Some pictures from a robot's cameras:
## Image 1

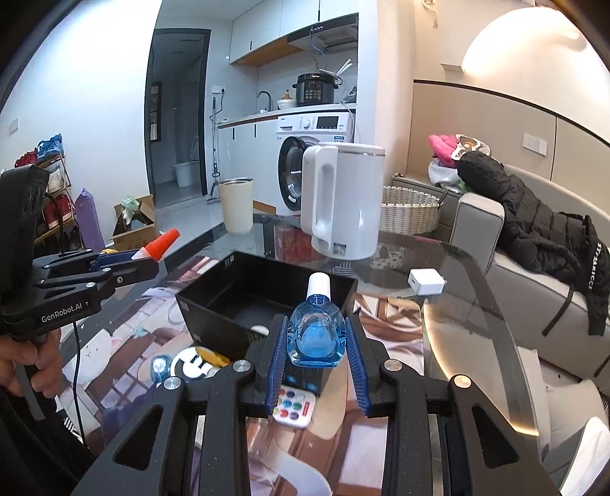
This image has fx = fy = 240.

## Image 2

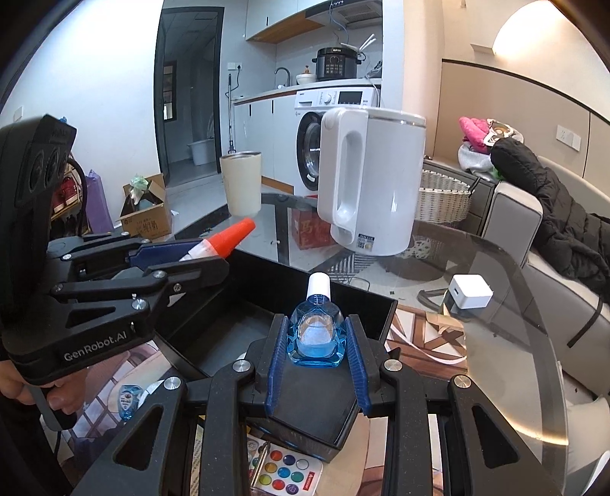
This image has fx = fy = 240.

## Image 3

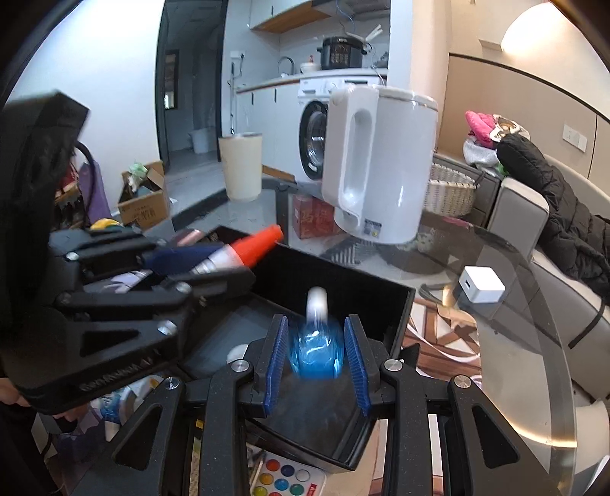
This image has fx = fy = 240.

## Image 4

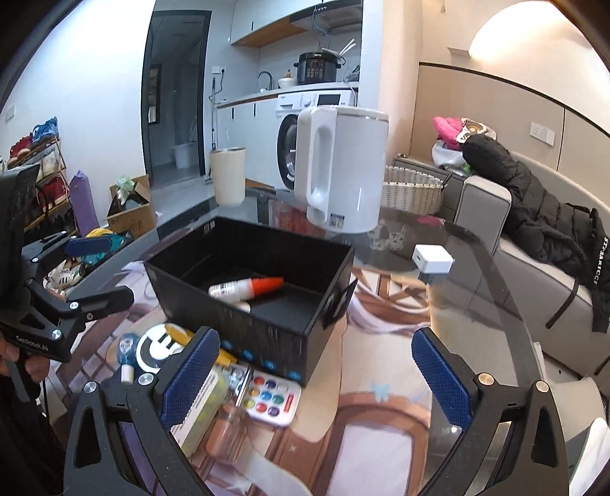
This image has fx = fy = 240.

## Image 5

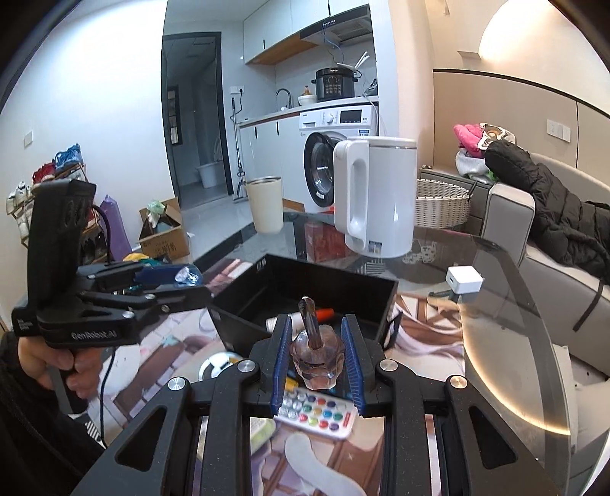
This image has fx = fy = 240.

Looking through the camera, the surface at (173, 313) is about 14 centimetres away.
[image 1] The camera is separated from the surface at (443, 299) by 36 centimetres.
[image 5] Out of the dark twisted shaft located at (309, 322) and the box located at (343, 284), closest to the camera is the dark twisted shaft.
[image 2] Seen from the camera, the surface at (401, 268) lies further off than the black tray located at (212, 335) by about 12 centimetres.
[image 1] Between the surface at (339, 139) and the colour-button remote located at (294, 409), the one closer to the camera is the colour-button remote located at (294, 409).
